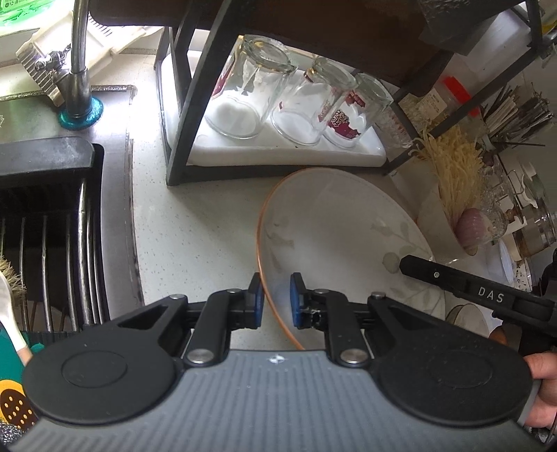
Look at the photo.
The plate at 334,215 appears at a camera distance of 23 centimetres.
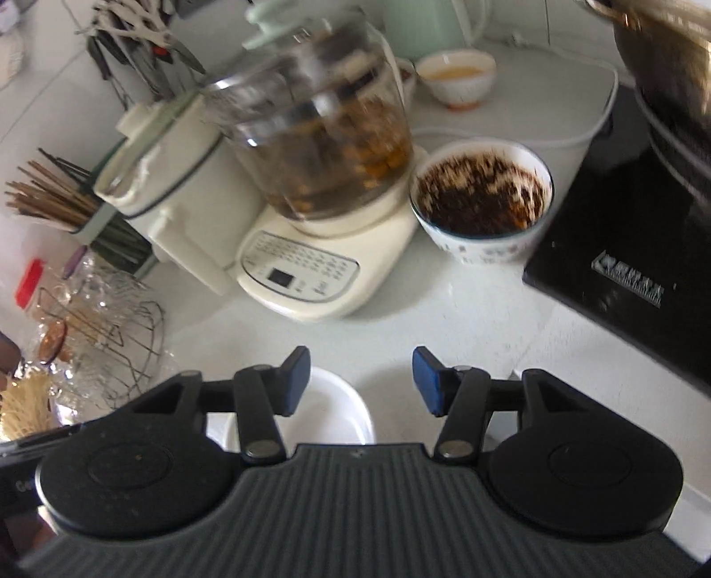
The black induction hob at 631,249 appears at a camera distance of 22 centimetres.
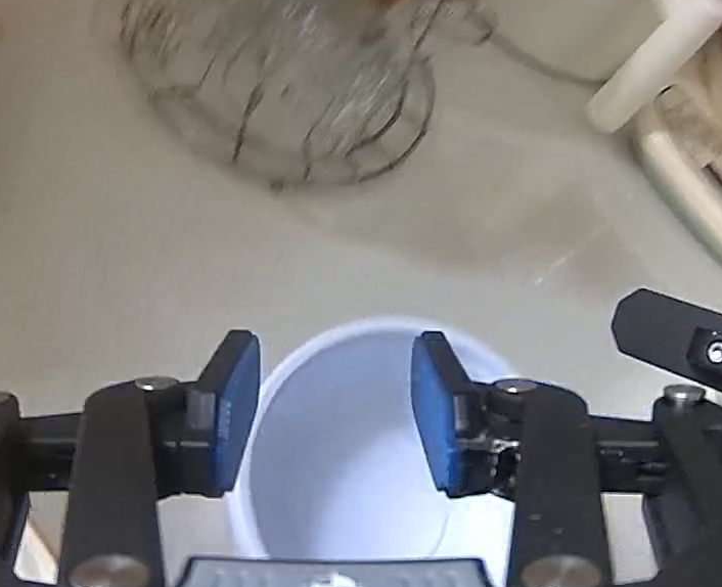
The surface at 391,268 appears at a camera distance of 37 centimetres.
